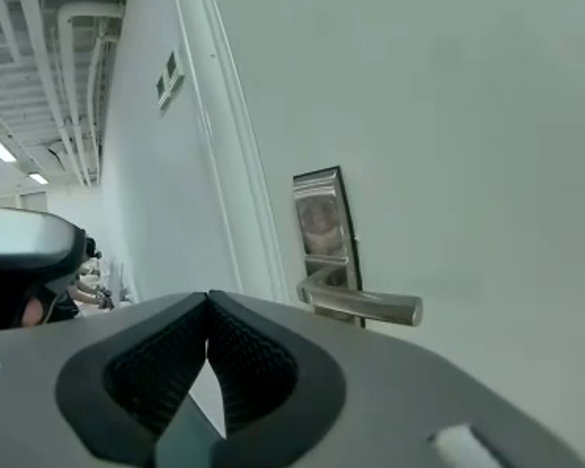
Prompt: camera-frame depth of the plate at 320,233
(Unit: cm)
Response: Roughly 30.2 cm.

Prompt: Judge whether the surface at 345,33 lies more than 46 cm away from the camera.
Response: No.

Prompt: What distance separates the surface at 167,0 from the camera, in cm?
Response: Roughly 37.1 cm.

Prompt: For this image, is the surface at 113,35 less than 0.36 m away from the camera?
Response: No.

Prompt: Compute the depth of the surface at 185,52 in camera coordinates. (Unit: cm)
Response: Roughly 34.6 cm.

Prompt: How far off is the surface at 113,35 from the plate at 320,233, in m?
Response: Roughly 1.521 m.

